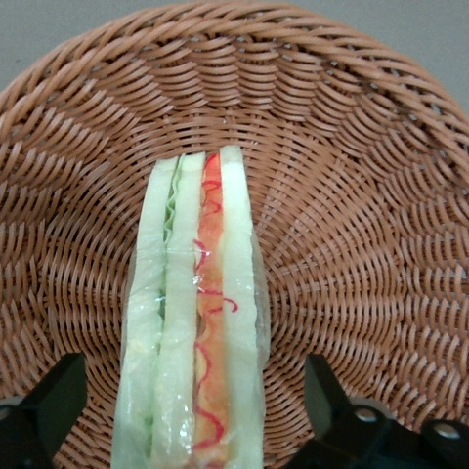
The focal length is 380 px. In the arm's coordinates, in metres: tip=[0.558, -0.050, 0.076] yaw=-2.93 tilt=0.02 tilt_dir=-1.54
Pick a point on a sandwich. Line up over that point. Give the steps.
Sandwich: pixel (199, 322)
Where the gripper would land: (198, 360)
Gap right in the picture: about 0.003 m
Gap up in the picture: about 0.026 m
Picture right, in the arm's axes = (cos(yaw), sin(yaw)) = (cos(-2.93), sin(-2.93)) = (-0.978, -0.210)
Picture up, in the arm's axes = (-sin(yaw), cos(yaw)) = (0.210, -0.978)
Move = gap right * picture right + gap up * picture up = 0.003 * (-0.978, -0.210) + 0.026 * (0.210, -0.978) = (0.003, -0.026) m
Target = tip + move = (0.558, -0.050) + (0.003, -0.026) = (0.561, -0.076) m
Distance to move = sqrt(0.003^2 + (-0.026)^2) = 0.026 m
Lined up before moving (within 0.02 m)? 0.026 >= 0.02, so no
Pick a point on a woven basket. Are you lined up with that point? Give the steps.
Woven basket: pixel (380, 195)
Where the gripper would land: (198, 360)
Gap right in the picture: about 0.101 m
Gap up in the picture: about 0.067 m
Picture right, in the arm's axes = (cos(yaw), sin(yaw)) = (cos(-2.93), sin(-2.93)) = (-0.978, -0.210)
Picture up, in the arm's axes = (-sin(yaw), cos(yaw)) = (0.210, -0.978)
Move = gap right * picture right + gap up * picture up = 0.101 * (-0.978, -0.210) + 0.067 * (0.210, -0.978) = (-0.085, -0.087) m
Target = tip + move = (0.558, -0.050) + (-0.085, -0.087) = (0.473, -0.137) m
Distance to move = sqrt((-0.085)^2 + (-0.087)^2) = 0.122 m
Lined up (within 0.02 m)? 0.122 >= 0.02, so no
